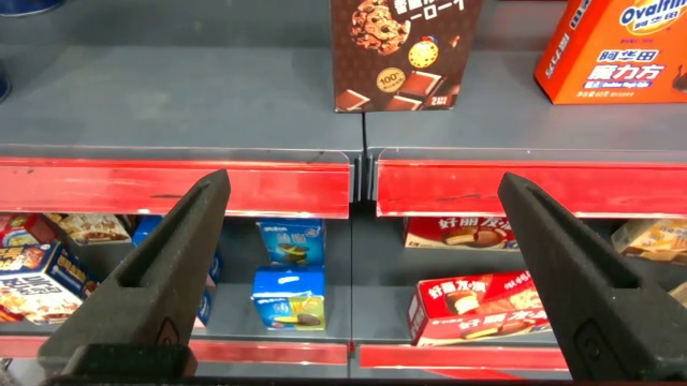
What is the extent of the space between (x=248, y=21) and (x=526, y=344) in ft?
1.902

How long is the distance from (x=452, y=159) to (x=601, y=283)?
0.541 ft

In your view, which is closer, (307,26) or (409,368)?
(307,26)

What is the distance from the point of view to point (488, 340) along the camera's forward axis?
53.0cm

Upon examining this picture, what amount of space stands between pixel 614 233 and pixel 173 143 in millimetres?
747

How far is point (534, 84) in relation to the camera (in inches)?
11.11

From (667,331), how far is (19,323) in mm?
776

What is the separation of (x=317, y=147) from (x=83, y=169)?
16.4 cm

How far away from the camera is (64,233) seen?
634mm

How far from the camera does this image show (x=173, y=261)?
83 millimetres

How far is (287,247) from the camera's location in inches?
22.41

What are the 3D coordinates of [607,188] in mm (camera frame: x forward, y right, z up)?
(233, 178, 3)

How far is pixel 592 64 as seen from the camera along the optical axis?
0.239 metres

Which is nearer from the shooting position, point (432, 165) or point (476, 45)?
point (432, 165)

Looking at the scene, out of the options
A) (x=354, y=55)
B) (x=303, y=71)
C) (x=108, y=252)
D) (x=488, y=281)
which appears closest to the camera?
(x=354, y=55)

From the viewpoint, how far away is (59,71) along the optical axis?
0.309m

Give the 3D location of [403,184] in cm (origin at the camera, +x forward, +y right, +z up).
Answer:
(23.7, 4.1, 0.5)

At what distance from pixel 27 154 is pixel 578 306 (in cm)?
33.0

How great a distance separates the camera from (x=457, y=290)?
0.480m

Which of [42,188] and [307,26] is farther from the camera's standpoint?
[307,26]

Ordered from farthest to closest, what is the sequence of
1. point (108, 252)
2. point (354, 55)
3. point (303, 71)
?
point (108, 252) → point (303, 71) → point (354, 55)

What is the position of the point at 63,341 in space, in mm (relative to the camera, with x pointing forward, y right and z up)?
(64, -50, -27)

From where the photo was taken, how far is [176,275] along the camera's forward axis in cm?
8.2
